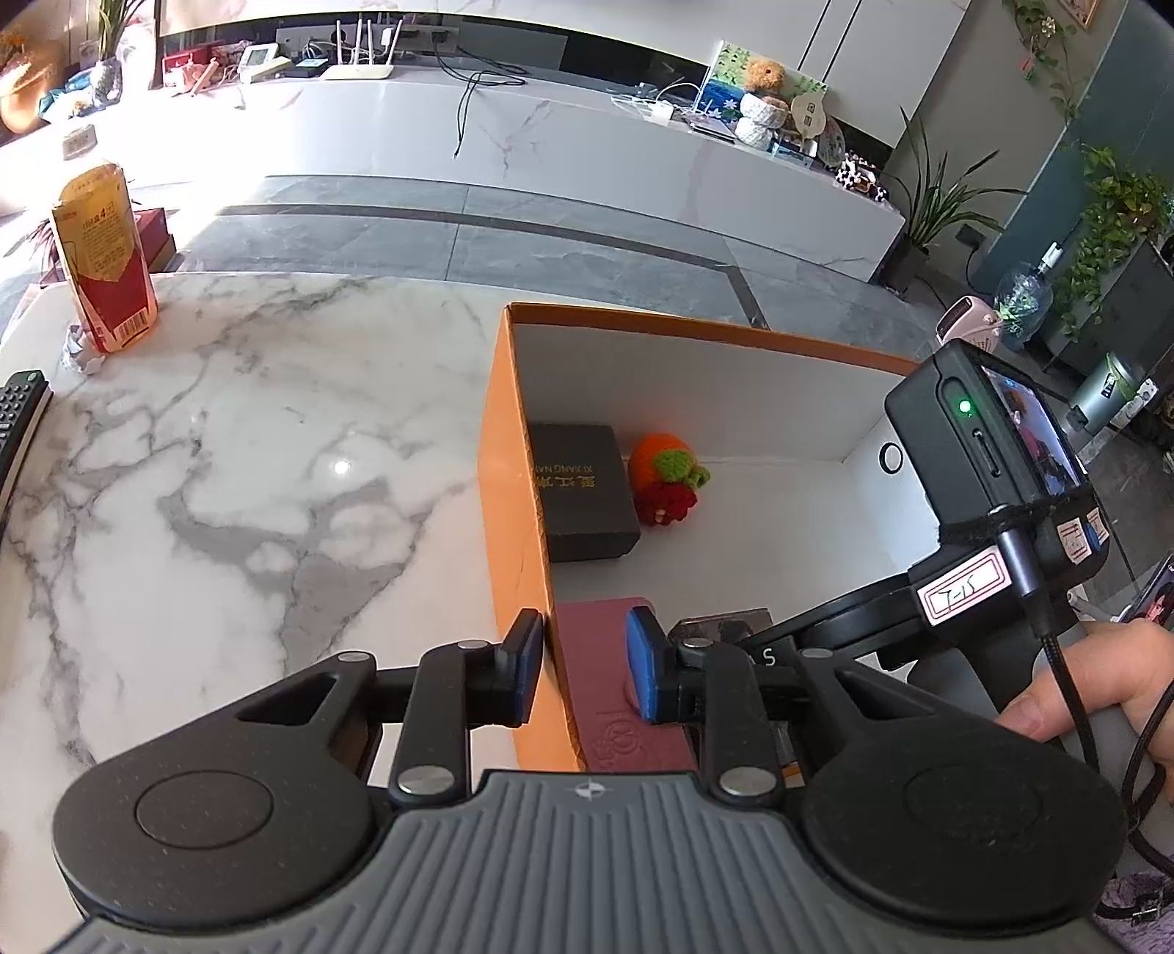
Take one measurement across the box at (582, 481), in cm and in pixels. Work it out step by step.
True size ≈ 7.1 cm
Endpoints: (572, 424), (597, 558)
Apparent size = √((597 - 572)² + (558 - 424)²) = 136 px
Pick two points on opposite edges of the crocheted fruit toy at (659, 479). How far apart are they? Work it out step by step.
True size ≈ 4.2 cm
Endpoints: (630, 457), (692, 505)
Apparent size = √((692 - 630)² + (505 - 457)²) = 78 px
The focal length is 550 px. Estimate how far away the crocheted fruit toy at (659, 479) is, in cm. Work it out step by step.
Depth = focal length × true size / apparent size = 550 × 4.2 / 78 = 29.6 cm
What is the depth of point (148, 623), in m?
0.195
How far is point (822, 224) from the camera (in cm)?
138.4
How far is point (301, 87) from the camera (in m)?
0.928
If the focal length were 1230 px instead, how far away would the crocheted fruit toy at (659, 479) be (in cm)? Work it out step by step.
Depth = focal length × true size / apparent size = 1230 × 4.2 / 78 = 66.2 cm
